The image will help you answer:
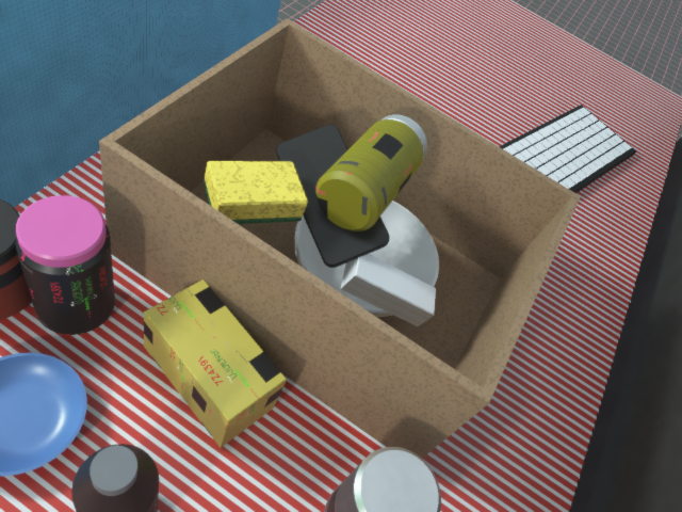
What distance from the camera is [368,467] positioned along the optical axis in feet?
1.542

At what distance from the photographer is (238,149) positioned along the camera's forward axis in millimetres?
776

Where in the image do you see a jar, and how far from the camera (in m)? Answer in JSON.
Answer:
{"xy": [372, 173], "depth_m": 0.563}

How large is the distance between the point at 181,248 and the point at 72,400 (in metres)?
0.170

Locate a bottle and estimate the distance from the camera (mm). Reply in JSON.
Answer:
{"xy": [116, 481], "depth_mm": 388}

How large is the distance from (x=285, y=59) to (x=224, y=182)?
0.252 metres

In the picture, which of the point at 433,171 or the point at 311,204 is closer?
the point at 311,204

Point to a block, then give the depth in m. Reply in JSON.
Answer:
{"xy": [389, 289], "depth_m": 0.595}

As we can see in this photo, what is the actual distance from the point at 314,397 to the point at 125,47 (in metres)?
0.848

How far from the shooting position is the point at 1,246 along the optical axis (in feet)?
1.677

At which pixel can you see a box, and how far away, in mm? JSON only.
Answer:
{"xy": [211, 361], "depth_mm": 527}

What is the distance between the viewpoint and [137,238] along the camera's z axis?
59.1 centimetres

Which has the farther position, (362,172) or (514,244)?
(514,244)

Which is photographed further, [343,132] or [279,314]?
[343,132]

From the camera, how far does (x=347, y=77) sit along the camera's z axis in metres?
0.697

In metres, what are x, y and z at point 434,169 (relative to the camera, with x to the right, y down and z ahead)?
(0.115, -0.107, 0.717)

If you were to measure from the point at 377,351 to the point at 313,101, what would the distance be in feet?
1.246

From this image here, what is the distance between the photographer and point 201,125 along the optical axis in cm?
64.6

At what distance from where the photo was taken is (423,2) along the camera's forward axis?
1153 millimetres

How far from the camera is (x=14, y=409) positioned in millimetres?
525

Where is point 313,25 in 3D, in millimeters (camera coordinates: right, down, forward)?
(-47, -399, 1008)
